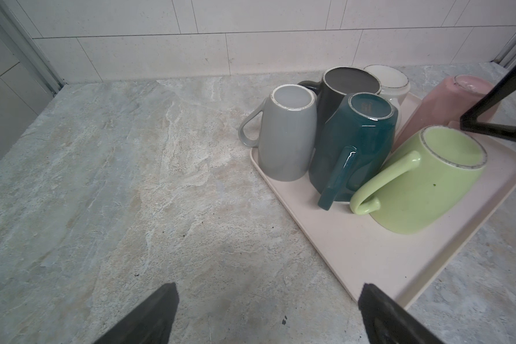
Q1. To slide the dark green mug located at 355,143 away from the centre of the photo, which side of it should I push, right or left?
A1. left

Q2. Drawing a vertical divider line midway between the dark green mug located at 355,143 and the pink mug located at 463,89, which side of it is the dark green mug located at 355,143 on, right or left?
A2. left

